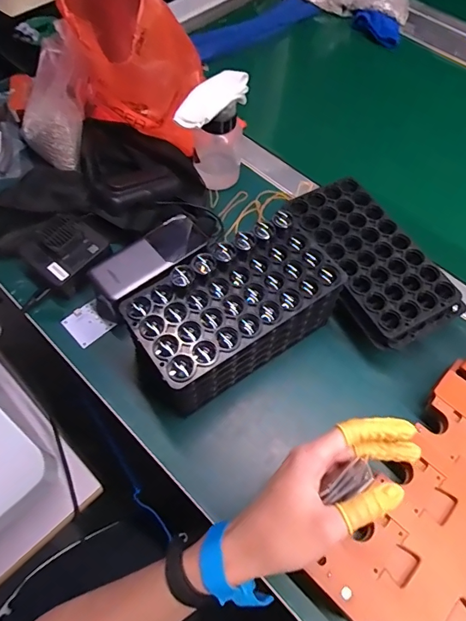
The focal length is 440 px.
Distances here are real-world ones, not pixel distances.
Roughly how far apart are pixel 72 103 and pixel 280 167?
28.3 cm

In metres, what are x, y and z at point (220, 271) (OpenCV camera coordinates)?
(-0.012, -0.037, 0.413)

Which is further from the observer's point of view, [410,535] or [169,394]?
[169,394]

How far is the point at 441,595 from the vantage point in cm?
34.0

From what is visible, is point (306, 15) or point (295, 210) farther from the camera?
point (306, 15)

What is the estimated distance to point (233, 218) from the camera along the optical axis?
563mm

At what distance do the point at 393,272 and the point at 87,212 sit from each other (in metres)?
0.357

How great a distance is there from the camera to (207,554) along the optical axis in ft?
1.054

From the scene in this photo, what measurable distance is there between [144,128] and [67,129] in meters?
0.100

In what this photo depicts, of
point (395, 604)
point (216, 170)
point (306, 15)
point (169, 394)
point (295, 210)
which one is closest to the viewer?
point (395, 604)

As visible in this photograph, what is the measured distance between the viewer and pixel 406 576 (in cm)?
34.5

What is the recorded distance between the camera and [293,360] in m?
0.464

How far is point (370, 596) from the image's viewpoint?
1.104 feet

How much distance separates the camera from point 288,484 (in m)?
0.319

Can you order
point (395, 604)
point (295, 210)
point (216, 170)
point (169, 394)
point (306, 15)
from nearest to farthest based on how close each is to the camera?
1. point (395, 604)
2. point (169, 394)
3. point (295, 210)
4. point (216, 170)
5. point (306, 15)

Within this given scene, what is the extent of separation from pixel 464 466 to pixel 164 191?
44.3cm

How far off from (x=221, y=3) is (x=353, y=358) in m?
0.746

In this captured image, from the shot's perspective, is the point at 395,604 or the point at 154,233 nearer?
the point at 395,604

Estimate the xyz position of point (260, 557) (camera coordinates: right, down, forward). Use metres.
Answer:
(0.019, 0.173, 0.306)

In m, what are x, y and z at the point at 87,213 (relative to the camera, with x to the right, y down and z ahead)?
(-0.174, -0.116, 0.520)

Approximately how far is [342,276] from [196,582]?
281mm

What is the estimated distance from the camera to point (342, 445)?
327mm

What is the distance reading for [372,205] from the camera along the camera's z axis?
49.8 cm
